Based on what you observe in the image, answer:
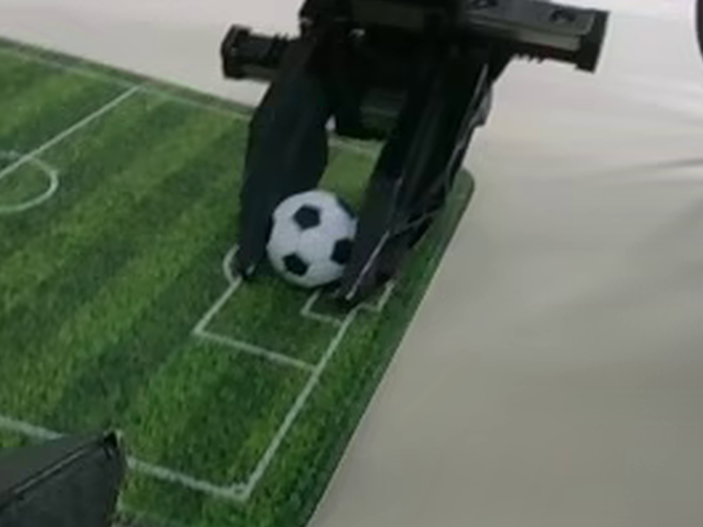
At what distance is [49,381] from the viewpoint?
0.213m

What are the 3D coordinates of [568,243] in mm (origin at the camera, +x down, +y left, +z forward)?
(-6, -63, 309)

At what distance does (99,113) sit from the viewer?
335 mm

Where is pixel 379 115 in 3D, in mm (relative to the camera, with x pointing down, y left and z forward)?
(-40, -8, 295)

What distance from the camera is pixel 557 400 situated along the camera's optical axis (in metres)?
0.234

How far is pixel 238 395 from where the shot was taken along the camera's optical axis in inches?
8.60

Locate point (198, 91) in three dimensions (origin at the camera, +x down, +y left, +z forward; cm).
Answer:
(-5.6, 5.0, 36.2)

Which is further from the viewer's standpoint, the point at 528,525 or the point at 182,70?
the point at 182,70

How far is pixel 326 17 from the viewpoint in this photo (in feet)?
0.943

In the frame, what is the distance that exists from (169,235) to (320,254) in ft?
0.143

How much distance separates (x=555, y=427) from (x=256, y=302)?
0.249 feet

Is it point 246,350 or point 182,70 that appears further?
point 182,70

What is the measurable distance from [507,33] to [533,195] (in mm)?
75

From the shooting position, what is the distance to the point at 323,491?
0.195 meters

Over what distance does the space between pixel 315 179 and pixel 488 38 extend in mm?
57

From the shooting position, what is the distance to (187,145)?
0.323 metres

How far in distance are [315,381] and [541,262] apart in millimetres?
95

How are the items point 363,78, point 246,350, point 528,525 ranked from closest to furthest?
1. point 528,525
2. point 246,350
3. point 363,78

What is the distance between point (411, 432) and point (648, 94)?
0.276 metres

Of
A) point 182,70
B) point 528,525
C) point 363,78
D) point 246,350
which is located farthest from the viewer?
point 182,70

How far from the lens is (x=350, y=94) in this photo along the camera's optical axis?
0.295 meters

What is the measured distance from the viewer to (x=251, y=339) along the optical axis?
23.7 cm
